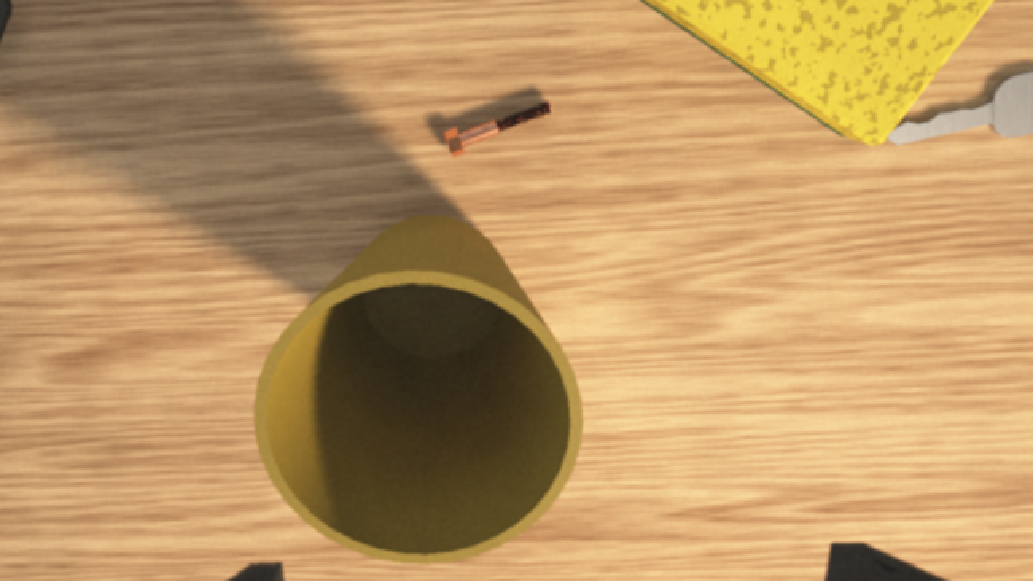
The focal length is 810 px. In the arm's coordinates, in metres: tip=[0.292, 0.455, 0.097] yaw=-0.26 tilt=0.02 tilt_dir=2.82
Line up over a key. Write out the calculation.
Key: at (998, 112)
Where the gripper would land: (506, 285)
Error right in the image ≈ 0.164 m
Error up in the image ≈ 0.037 m
Image right, in the arm's axes = (cos(yaw), sin(yaw)) = (cos(-0.26), sin(-0.26)) = (0.966, -0.257)
Image up, in the arm's axes = (-sin(yaw), cos(yaw)) = (0.257, 0.966)
Move = error right * image right + error up * image up = 0.164 * (0.966, -0.257) + 0.037 * (0.257, 0.966) = (0.168, -0.006) m
Goal = tip + move = (0.292, 0.455) + (0.168, -0.006) = (0.460, 0.449) m
Length of the move = sqrt(0.168^2 + (-0.006)^2) = 0.168 m
Lined up before the move (within 0.02 m)? 0.168 >= 0.02, so no
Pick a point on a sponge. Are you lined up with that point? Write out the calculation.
Sponge: at (825, 18)
Where the gripper would land: (506, 285)
Error right in the image ≈ 0.095 m
Error up in the image ≈ 0.069 m
Image right, in the arm's axes = (cos(yaw), sin(yaw)) = (cos(-0.26), sin(-0.26)) = (0.966, -0.257)
Image up, in the arm's axes = (-sin(yaw), cos(yaw)) = (0.257, 0.966)
Move = error right * image right + error up * image up = 0.095 * (0.966, -0.257) + 0.069 * (0.257, 0.966) = (0.110, 0.042) m
Goal = tip + move = (0.292, 0.455) + (0.110, 0.042) = (0.402, 0.497) m
Length of the move = sqrt(0.110^2 + 0.042^2) = 0.118 m
Lined up (within 0.02 m)? 0.118 >= 0.02, so no
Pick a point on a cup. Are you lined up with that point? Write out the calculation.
Cup: at (419, 401)
Where the gripper would land: (506, 285)
Error right in the image ≈ -0.028 m
Error up in the image ≈ -0.047 m
Image right, in the arm's axes = (cos(yaw), sin(yaw)) = (cos(-0.26), sin(-0.26)) = (0.966, -0.257)
Image up, in the arm's axes = (-sin(yaw), cos(yaw)) = (0.257, 0.966)
Move = error right * image right + error up * image up = -0.028 * (0.966, -0.257) + (-0.047) * (0.257, 0.966) = (-0.039, -0.038) m
Goal = tip + move = (0.292, 0.455) + (-0.039, -0.038) = (0.253, 0.417) m
Length of the move = sqrt((-0.039)^2 + (-0.038)^2) = 0.054 m
Lined up (within 0.02 m)? 0.054 >= 0.02, so no
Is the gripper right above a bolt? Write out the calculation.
Bolt: at (492, 128)
Where the gripper would land: (506, 285)
Error right in the image ≈ -0.001 m
Error up in the image ≈ 0.038 m
Image right, in the arm's axes = (cos(yaw), sin(yaw)) = (cos(-0.26), sin(-0.26)) = (0.966, -0.257)
Image up, in the arm's axes = (-sin(yaw), cos(yaw)) = (0.257, 0.966)
Move = error right * image right + error up * image up = -0.001 * (0.966, -0.257) + 0.038 * (0.257, 0.966) = (0.009, 0.037) m
Goal = tip + move = (0.292, 0.455) + (0.009, 0.037) = (0.301, 0.492) m
Length of the move = sqrt(0.009^2 + 0.037^2) = 0.038 m
Lined up (within 0.02 m)? 0.038 >= 0.02, so no
